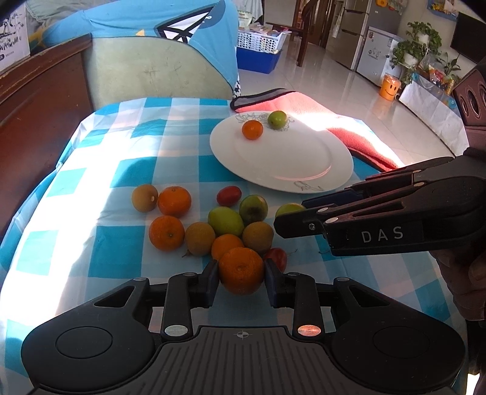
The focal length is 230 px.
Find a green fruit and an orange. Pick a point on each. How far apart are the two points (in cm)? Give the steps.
Green fruit: at (225, 220), depth ≈ 20.1 cm
Orange: at (242, 270), depth ≈ 13.6 cm
Gap in the image plane ≈ 3.2 cm
Depth gap = 20.1 - 13.6 = 6.5 cm
Straight-line distance = √(gap in the image plane² + depth gap²) = √(3.2² + 6.5²) = 7.2 cm
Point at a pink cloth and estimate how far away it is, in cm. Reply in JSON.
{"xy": [357, 136], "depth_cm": 32.8}
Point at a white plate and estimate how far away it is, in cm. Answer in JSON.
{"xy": [296, 158], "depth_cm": 30.3}
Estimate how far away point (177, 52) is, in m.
0.342
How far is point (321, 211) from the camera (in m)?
0.139
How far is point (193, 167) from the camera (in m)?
0.278
